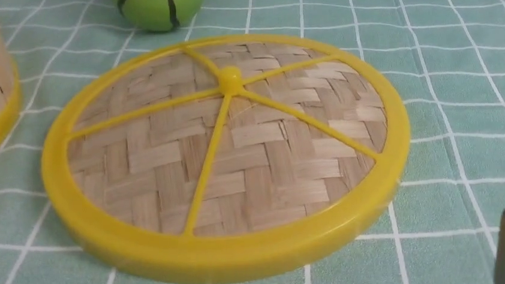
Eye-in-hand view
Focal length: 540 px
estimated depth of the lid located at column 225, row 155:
11.8 inches.
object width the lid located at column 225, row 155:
8.2 inches.
